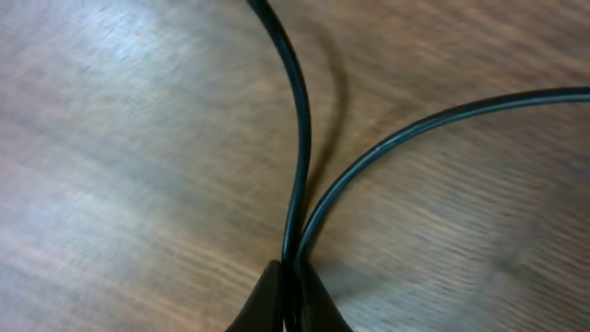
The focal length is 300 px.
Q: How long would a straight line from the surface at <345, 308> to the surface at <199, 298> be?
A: About 50 millimetres.
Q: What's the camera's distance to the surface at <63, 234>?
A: About 103 millimetres.
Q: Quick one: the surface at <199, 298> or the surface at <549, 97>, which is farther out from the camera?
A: The surface at <199, 298>.
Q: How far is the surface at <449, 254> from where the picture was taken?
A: About 92 millimetres.
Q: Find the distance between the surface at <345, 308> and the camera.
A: About 99 millimetres.
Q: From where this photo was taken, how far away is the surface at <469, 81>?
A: About 82 millimetres.
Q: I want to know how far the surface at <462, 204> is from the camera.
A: About 89 millimetres.
